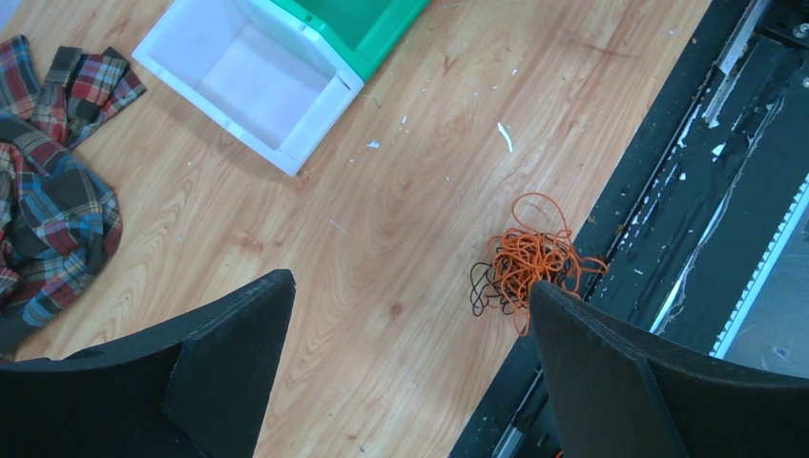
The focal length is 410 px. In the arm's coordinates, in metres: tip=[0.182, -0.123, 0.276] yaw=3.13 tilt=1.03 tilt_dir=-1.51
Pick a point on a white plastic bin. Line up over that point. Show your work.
White plastic bin: at (254, 67)
Where the gripper would land: (443, 293)
Offset right in the image ≈ -0.211 m
Offset up in the image ≈ 0.244 m
Image right, in the arm's axes = (cos(yaw), sin(yaw)) = (cos(3.13), sin(3.13)) = (-1.000, 0.012)
Image up, in the arm's axes = (-sin(yaw), cos(yaw)) = (-0.012, -1.000)
Move = offset right · image right + offset up · image up = -0.211 · (-1.000, 0.012) + 0.244 · (-0.012, -1.000) = (0.208, -0.247) m
New position = tip + move = (0.182, -0.123) + (0.208, -0.247) = (0.390, -0.370) m
Distance to move = √(0.208² + (-0.247)²) = 0.323 m
Lined up before moving (within 0.02 m)? 0.323 ≥ 0.02, so no
